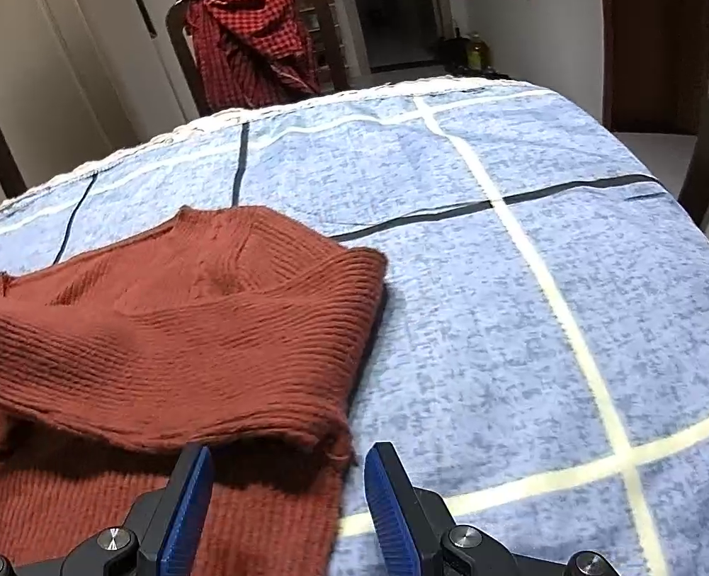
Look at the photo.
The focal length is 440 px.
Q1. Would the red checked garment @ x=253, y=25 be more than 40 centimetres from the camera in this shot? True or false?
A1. True

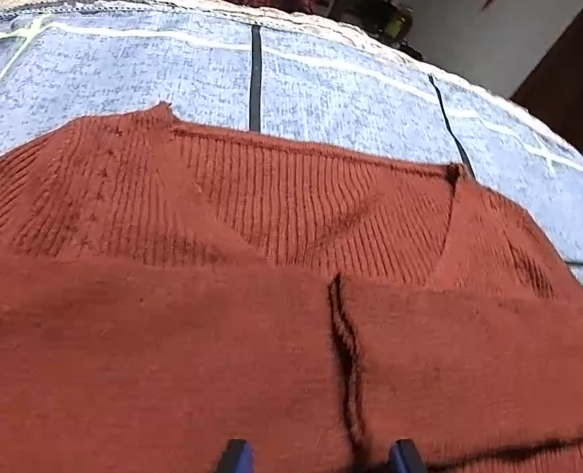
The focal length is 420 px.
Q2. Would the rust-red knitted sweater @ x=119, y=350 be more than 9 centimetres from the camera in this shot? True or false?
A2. True

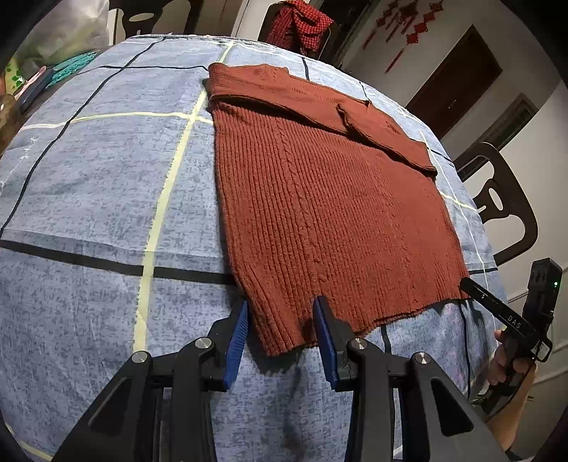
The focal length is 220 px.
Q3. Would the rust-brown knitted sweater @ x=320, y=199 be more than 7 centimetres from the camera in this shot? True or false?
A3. True

